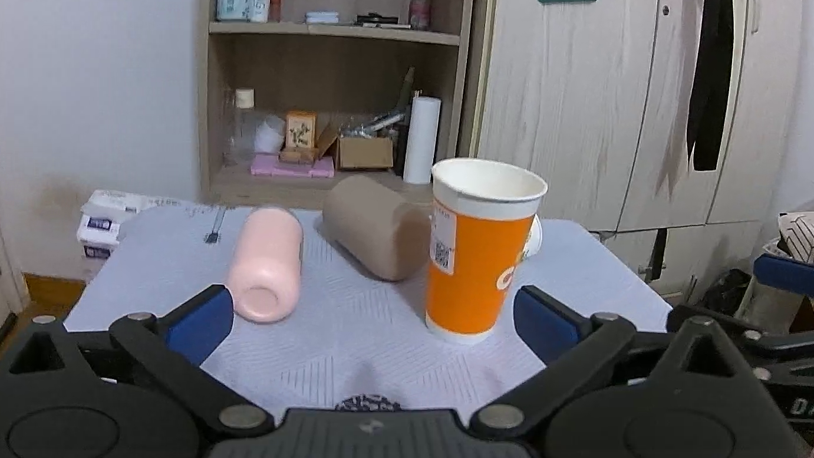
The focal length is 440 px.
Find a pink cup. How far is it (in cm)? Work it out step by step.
Pixel: (269, 274)
Endpoints: (230, 264), (301, 267)
Size in pixels = √((301 − 230)² + (267 − 264)²) = 71 px
Physical size ≈ 5.6 cm
Depth = focal length × physical size ÷ size in pixels = 440 × 5.6 ÷ 71 = 34.7 cm
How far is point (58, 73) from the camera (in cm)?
97.0
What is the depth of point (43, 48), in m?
0.93
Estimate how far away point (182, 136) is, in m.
1.09
